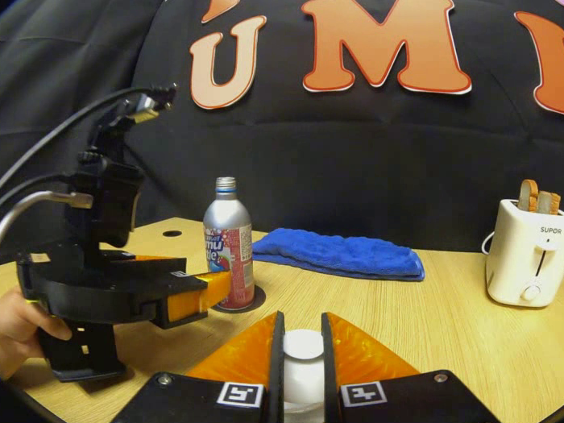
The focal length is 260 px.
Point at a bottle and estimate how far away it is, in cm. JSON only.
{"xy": [229, 249], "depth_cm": 30.3}
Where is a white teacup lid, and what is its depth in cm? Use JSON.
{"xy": [304, 346], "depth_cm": 11.3}
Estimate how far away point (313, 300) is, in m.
0.36
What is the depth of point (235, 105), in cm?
62.5
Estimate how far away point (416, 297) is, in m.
0.35
